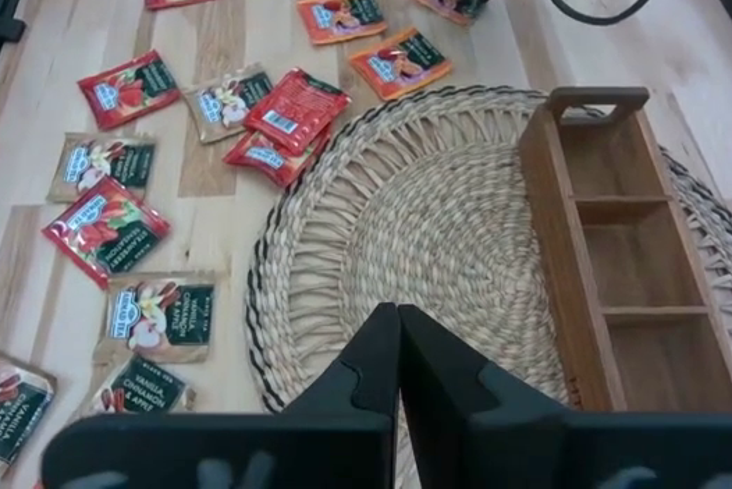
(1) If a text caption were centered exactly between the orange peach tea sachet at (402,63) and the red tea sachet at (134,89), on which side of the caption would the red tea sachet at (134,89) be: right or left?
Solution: left
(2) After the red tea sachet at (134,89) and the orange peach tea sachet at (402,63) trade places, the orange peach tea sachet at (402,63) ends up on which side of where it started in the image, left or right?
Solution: left
